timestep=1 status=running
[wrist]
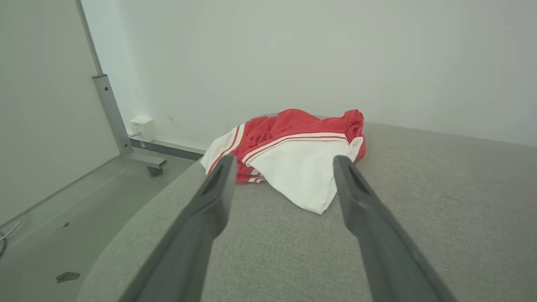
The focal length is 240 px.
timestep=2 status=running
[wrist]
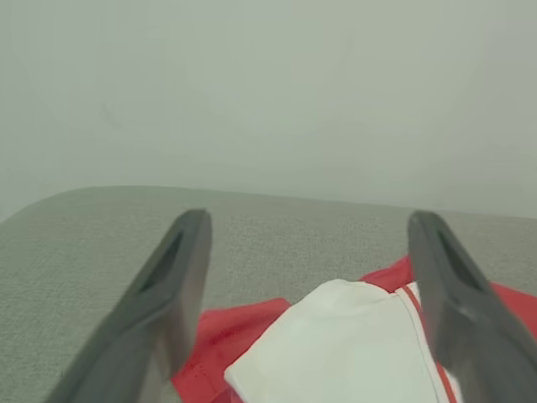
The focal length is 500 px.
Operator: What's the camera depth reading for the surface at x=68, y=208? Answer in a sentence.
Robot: From the lens, the surface at x=68, y=208 is about 49.4 cm away.
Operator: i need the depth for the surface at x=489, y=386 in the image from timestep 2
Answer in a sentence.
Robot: The distance between the lens and the surface at x=489, y=386 in the image from timestep 2 is 6.8 cm.
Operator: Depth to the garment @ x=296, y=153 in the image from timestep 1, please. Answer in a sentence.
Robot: Along the camera's viewing axis, the garment @ x=296, y=153 in the image from timestep 1 is 32.6 cm out.
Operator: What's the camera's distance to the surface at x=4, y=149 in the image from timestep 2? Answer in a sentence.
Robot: The distance between the camera and the surface at x=4, y=149 in the image from timestep 2 comes out to 71.4 cm.
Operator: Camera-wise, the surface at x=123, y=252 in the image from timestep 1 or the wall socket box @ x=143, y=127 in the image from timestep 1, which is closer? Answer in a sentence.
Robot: Comparing the surface at x=123, y=252 in the image from timestep 1 and the wall socket box @ x=143, y=127 in the image from timestep 1, the smaller distance from the camera belongs to the surface at x=123, y=252 in the image from timestep 1.
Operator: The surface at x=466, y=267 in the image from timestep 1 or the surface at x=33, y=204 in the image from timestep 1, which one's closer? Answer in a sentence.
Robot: In the depth comparison of the surface at x=33, y=204 in the image from timestep 1 and the surface at x=466, y=267 in the image from timestep 1, the closer one is the surface at x=466, y=267 in the image from timestep 1.
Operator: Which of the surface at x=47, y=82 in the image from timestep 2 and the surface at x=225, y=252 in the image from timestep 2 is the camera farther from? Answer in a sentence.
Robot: Comparing the surface at x=47, y=82 in the image from timestep 2 with the surface at x=225, y=252 in the image from timestep 2, the object at greater depth is the surface at x=47, y=82 in the image from timestep 2.
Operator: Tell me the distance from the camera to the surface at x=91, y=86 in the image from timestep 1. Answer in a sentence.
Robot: The photo places the surface at x=91, y=86 in the image from timestep 1 at a depth of 77.3 cm.
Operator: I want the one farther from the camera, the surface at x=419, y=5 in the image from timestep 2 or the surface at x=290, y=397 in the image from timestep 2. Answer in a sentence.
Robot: Comparing how far the surface at x=419, y=5 in the image from timestep 2 and the surface at x=290, y=397 in the image from timestep 2 are from the camera, the farther is the surface at x=419, y=5 in the image from timestep 2.
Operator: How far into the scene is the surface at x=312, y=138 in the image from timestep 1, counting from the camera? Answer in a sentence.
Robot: From where the picture was taken, the surface at x=312, y=138 in the image from timestep 1 is about 34.8 cm away.
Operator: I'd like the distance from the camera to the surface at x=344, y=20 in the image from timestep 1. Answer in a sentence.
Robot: The camera is separated from the surface at x=344, y=20 in the image from timestep 1 by 57.7 cm.
